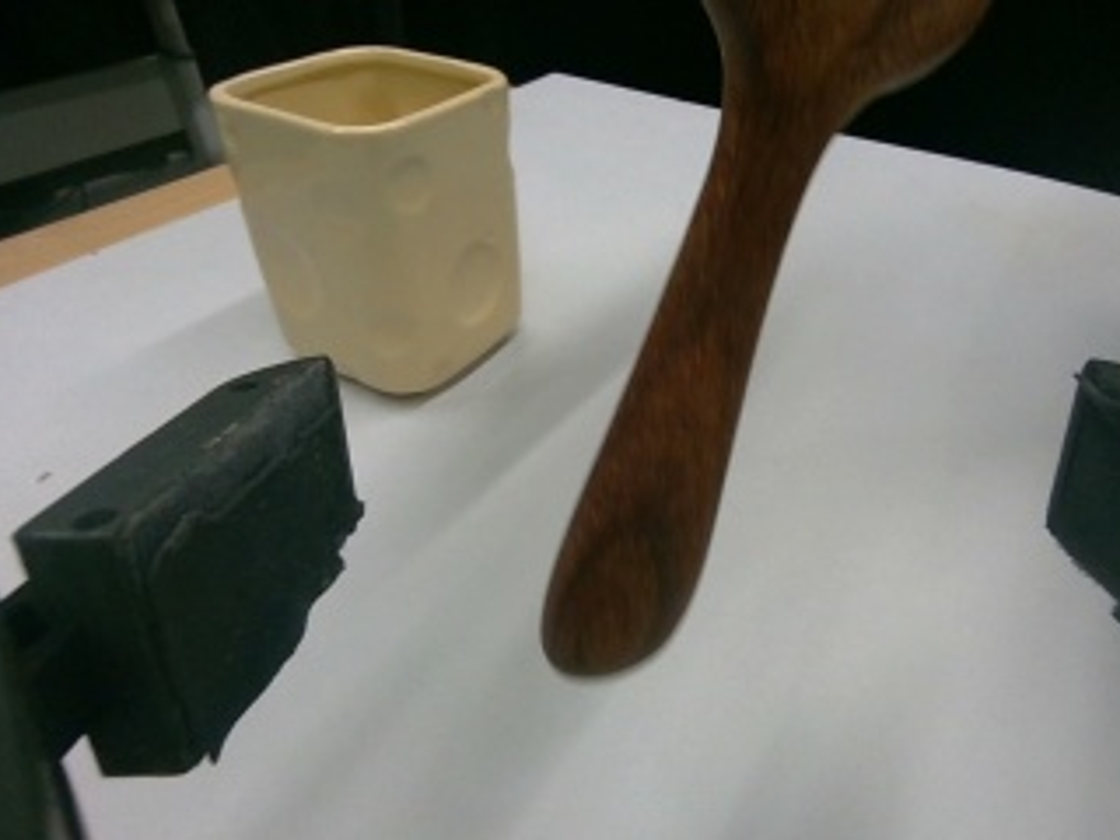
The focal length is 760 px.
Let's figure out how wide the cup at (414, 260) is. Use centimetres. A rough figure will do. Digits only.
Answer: 10
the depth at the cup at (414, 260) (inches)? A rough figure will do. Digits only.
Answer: 10
